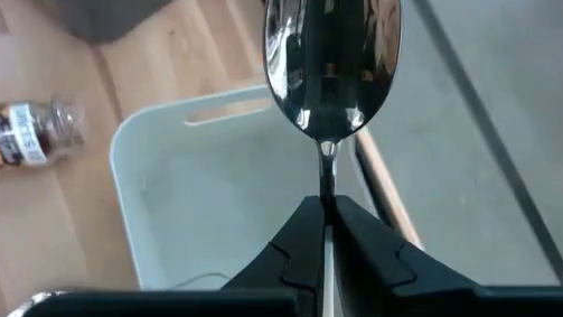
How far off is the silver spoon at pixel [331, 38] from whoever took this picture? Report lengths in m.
Roughly 0.093 metres
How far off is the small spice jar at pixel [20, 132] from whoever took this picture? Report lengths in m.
Roughly 0.206 metres
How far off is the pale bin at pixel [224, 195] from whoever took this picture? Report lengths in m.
Roughly 0.263 metres
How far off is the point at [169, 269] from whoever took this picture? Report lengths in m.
Roughly 0.241 metres
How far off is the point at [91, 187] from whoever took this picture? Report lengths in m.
Roughly 0.245 metres
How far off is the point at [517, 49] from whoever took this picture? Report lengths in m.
Roughly 1.622 metres
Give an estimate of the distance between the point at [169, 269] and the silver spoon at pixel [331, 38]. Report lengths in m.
Roughly 0.199 metres
